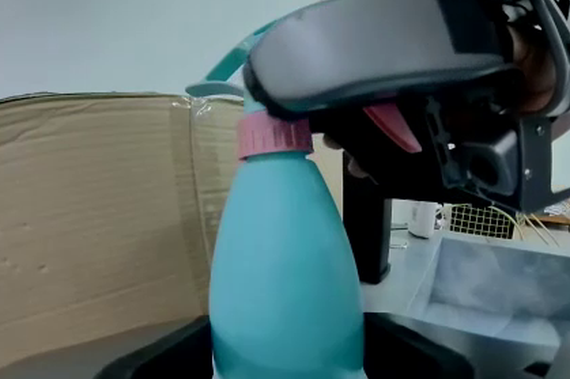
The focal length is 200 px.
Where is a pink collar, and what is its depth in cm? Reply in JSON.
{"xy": [271, 135], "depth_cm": 6.5}
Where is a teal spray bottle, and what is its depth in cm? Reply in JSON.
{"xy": [285, 306], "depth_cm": 6.1}
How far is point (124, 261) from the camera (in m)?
0.141
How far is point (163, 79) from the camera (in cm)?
15.4
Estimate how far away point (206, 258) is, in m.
0.191
